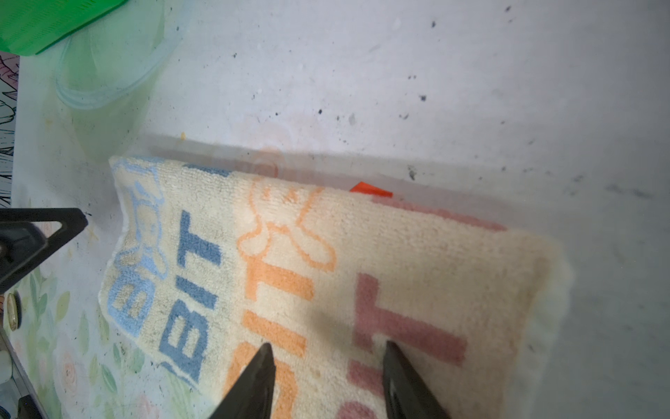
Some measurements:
The estimated depth of the surface at x=250, y=125 from the camera is 15 cm.
The distance between the camera and the surface at x=595, y=405 comes out to 8 cm.
From the lens, the surface at x=589, y=292 is about 8 cm away.
